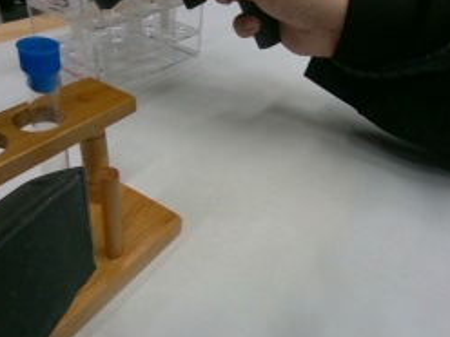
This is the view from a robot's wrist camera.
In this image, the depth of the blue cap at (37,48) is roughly 6.3 inches.
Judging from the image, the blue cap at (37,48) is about 0.9 inches long.
